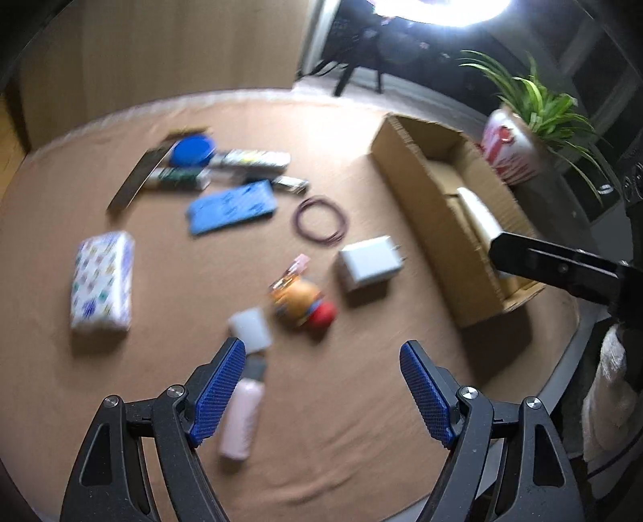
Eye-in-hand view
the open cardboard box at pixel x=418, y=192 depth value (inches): 9.4
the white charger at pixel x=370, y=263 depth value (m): 0.202
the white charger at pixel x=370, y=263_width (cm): 3.7
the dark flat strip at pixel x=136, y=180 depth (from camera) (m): 0.187
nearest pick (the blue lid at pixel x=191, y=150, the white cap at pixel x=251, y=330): white cap
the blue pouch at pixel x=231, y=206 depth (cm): 21.0
